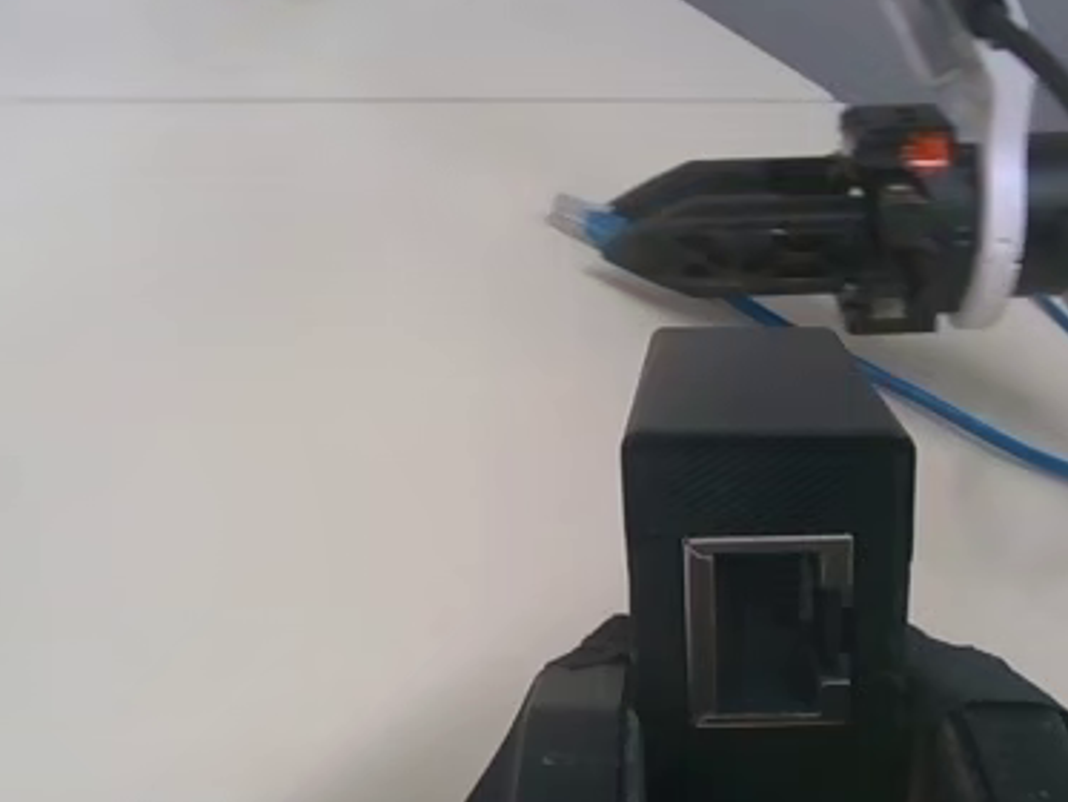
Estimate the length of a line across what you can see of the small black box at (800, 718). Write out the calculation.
True size: about 1.8 cm
Opposite edges: (639, 718), (900, 718)
Size in pixels = 900 - 639 = 261 px
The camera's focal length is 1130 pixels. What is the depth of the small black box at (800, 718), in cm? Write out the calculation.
Depth = focal length * true size / size in pixels = 1130 * 1.8 / 261 = 7.8 cm
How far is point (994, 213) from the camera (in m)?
0.292
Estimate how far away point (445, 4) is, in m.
0.475
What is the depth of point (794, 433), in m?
0.077
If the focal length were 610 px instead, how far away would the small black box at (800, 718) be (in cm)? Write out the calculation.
Depth = focal length * true size / size in pixels = 610 * 1.8 / 261 = 4.2 cm
